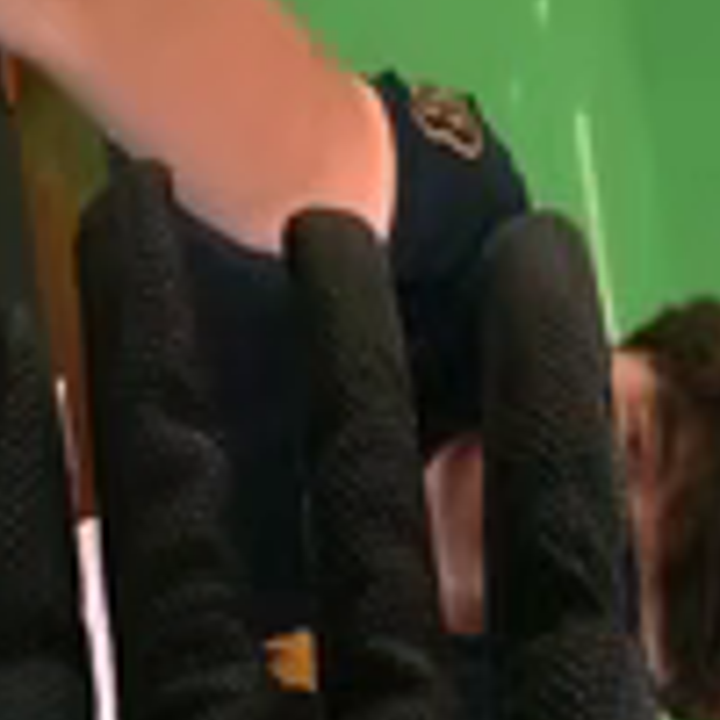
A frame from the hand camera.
The spot at x=25, y=126 sits 0.39 m from the camera.
The depth of the spot at x=385, y=32 is 1.43 m.
The camera sees the spot at x=10, y=118 at a depth of 0.37 m.
In this image, the depth of the spot at x=709, y=205 is roughly 1.39 m.
Along the camera's viewing axis, the spot at x=356, y=18 is 1.43 m out.
Going straight from the spot at x=385, y=32 to the spot at x=25, y=126 covers 1.09 m.
The actual distance between the spot at x=10, y=118 and the spot at x=709, y=205 is close to 1.26 m.
